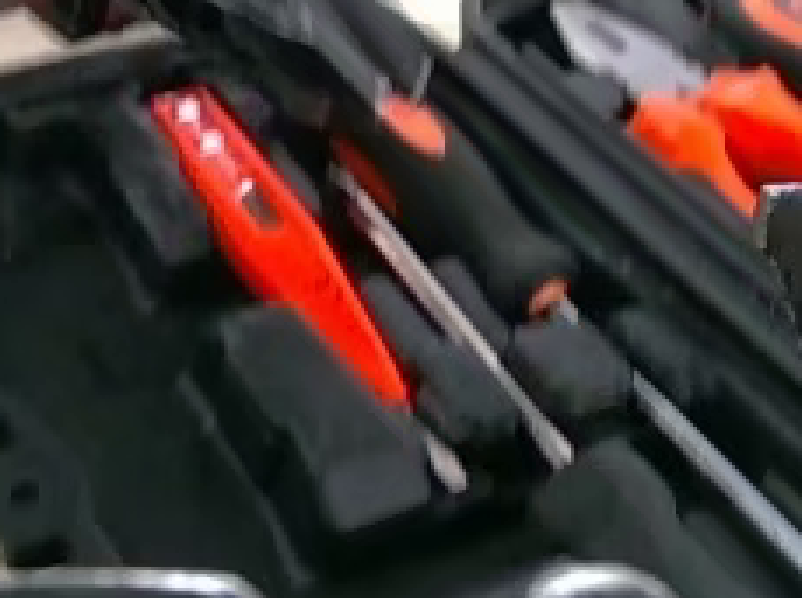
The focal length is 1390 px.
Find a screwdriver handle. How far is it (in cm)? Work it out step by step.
Location: (415, 162)
Edge pixels: (420, 244), (492, 173)
Apparent size = sqrt((492 - 420)**2 + (244 - 173)**2) = 101 px
Physical size ~ 2.2 cm
Distance from the camera = focal length * physical size / apparent size = 1390 * 2.2 / 101 = 30.3 cm
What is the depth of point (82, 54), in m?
0.321
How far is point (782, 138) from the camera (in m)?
0.308
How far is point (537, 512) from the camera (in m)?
0.228
